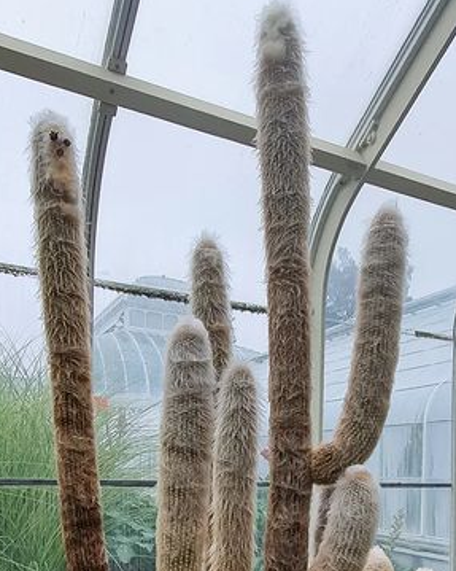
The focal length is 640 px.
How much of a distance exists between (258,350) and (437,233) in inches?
39.9

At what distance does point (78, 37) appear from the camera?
202 centimetres

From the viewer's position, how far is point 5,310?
2.39m

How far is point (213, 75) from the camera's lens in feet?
7.14

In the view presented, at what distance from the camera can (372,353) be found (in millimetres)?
1255

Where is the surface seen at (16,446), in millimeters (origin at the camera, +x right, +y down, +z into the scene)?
(-751, 584, 2310)

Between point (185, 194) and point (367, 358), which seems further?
point (185, 194)

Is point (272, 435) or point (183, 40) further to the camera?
point (183, 40)

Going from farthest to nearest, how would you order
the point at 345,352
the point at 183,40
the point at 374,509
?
the point at 345,352, the point at 183,40, the point at 374,509

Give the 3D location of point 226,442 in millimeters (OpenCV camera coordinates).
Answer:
(-2, 315, 1242)

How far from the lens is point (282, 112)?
1.30 m

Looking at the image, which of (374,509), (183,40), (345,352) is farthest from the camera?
(345,352)

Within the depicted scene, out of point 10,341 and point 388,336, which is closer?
point 388,336

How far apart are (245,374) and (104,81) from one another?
107 cm

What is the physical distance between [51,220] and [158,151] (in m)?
1.11

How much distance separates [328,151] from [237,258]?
0.54 meters

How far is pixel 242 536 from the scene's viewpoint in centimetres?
123

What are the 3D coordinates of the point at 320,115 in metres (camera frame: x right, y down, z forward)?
(0.34, -0.58, 2.39)

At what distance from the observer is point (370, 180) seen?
2.43 meters

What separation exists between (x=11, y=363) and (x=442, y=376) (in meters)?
2.17

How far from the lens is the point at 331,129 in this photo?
244 centimetres

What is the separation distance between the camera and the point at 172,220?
2497 mm

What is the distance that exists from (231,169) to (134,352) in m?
0.78
